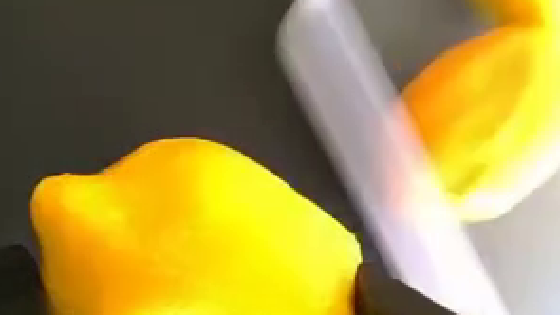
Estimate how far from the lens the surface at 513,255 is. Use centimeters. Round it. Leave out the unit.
27
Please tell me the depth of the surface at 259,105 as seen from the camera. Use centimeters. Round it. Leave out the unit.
24
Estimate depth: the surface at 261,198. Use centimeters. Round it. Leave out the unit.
9
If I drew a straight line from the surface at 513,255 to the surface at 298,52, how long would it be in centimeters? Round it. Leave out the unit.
13
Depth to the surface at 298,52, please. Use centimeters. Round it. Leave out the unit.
24
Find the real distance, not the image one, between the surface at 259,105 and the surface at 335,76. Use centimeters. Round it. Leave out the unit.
3
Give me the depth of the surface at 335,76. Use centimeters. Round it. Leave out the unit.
22
